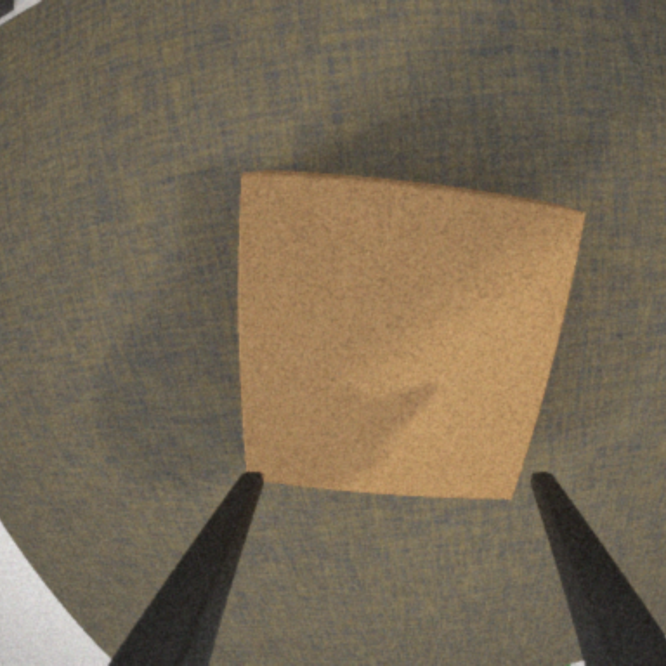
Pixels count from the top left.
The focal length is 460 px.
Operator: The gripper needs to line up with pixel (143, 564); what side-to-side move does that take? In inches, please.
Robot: Left by 7.0 in
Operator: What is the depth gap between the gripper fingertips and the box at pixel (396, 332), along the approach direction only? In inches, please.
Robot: 2.6 in
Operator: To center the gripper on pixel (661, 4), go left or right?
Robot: Right
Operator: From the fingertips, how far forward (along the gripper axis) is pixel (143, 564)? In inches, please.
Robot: 3.9 in
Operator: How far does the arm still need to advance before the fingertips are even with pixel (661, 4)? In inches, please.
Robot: 4.0 in
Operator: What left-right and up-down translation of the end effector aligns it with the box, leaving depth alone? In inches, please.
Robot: Left by 0.0 in; up by 0.4 in
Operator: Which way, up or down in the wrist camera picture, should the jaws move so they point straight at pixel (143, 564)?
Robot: Down
